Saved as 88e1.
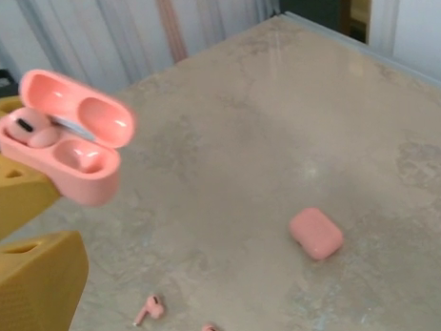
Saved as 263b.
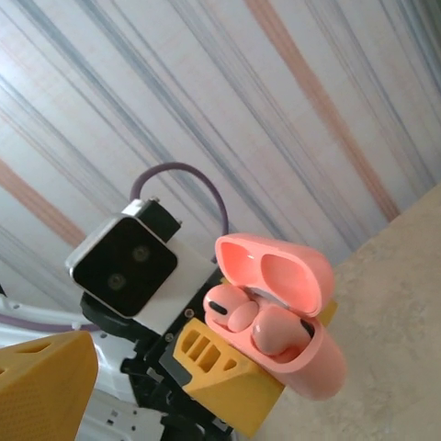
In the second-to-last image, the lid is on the left.
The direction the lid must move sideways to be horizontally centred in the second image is left.
